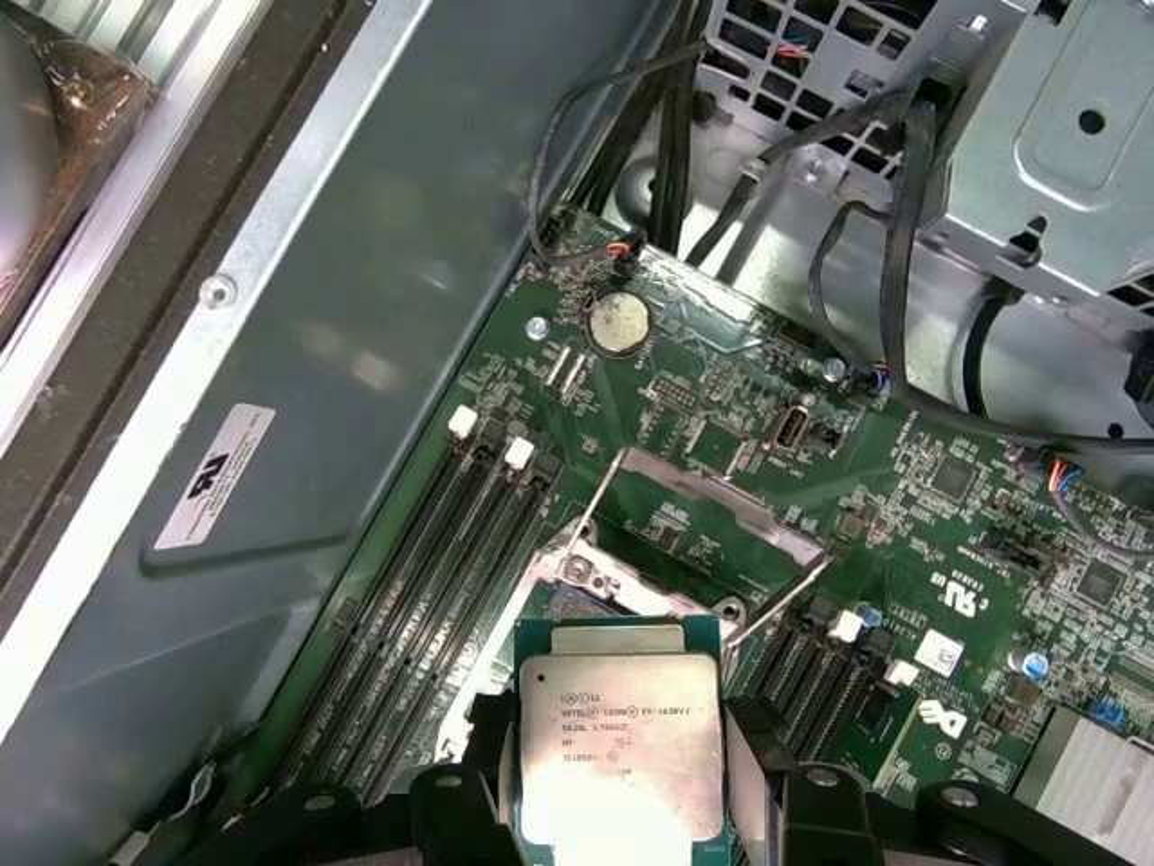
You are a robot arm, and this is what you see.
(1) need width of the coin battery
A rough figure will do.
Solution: I'd say 0.02 meters.
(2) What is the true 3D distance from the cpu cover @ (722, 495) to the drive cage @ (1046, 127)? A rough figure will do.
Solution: ~0.13 meters
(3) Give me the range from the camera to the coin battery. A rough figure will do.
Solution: Its depth is about 0.24 meters.
